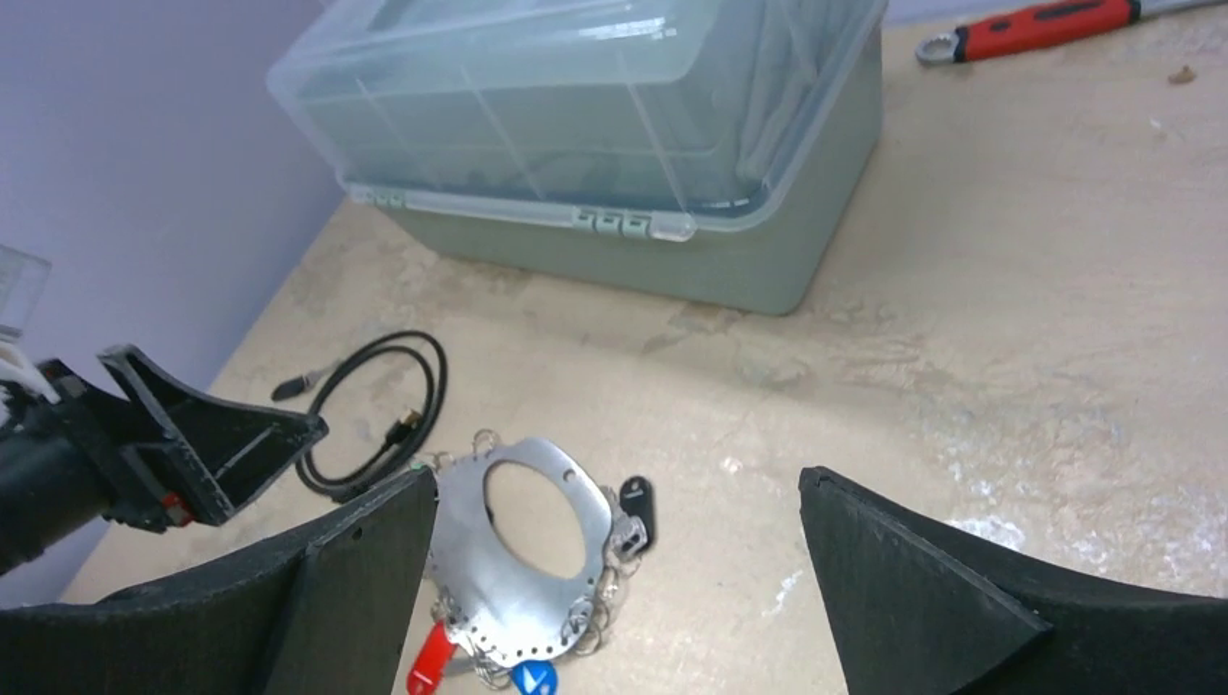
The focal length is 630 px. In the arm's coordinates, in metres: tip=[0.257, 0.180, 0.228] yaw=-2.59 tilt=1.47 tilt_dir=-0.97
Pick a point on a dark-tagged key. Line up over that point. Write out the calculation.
Dark-tagged key: at (637, 495)
Going straight down, the gripper lands at: (816, 649)
Error right in the image ≈ -0.092 m
Error up in the image ≈ 0.097 m
Image right, in the arm's axes = (cos(yaw), sin(yaw)) = (cos(-2.59), sin(-2.59)) = (-0.852, -0.524)
Image up, in the arm's axes = (-sin(yaw), cos(yaw)) = (0.524, -0.852)
Move = error right × image right + error up × image up = -0.092 × (-0.852, -0.524) + 0.097 × (0.524, -0.852) = (0.129, -0.034) m
Goal = tip + move = (0.257, 0.180) + (0.129, -0.034) = (0.386, 0.146) m
Distance to move = √(0.129² + (-0.034)²) = 0.133 m
Already lined up (within 0.02 m)? 0.133 ≥ 0.02, so no
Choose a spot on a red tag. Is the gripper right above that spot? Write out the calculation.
Red tag: at (432, 659)
Going straight down, the gripper lands at: (816, 649)
Error right in the image ≈ -0.234 m
Error up in the image ≈ 0.017 m
Image right, in the arm's axes = (cos(yaw), sin(yaw)) = (cos(-2.59), sin(-2.59)) = (-0.852, -0.524)
Image up, in the arm's axes = (-sin(yaw), cos(yaw)) = (0.524, -0.852)
Move = error right × image right + error up × image up = -0.234 × (-0.852, -0.524) + 0.017 × (0.524, -0.852) = (0.208, 0.108) m
Goal = tip + move = (0.257, 0.180) + (0.208, 0.108) = (0.465, 0.288) m
Distance to move = √(0.208² + 0.108²) = 0.234 m
Lined up (within 0.02 m)? 0.234 ≥ 0.02, so no
